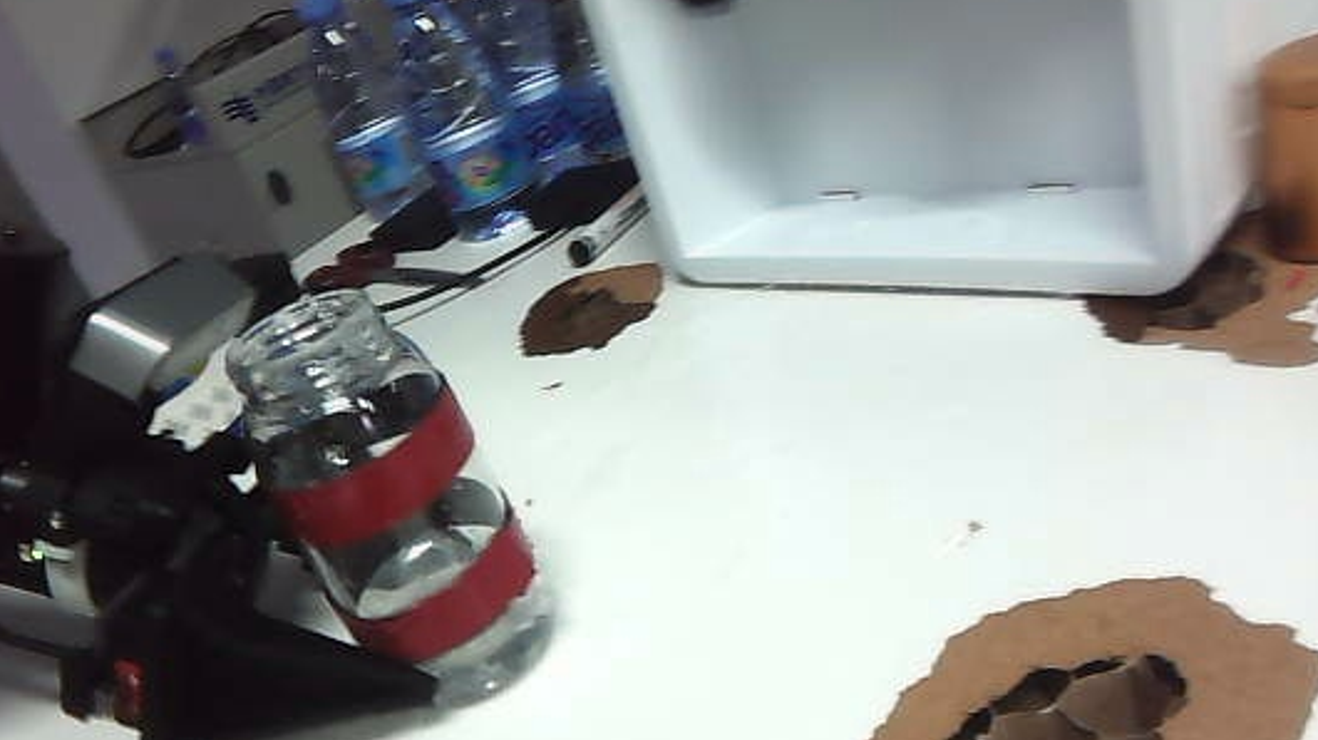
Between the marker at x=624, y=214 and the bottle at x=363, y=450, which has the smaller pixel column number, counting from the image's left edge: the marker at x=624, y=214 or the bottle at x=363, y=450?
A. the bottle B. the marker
A.
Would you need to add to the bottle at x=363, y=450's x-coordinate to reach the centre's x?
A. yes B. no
A.
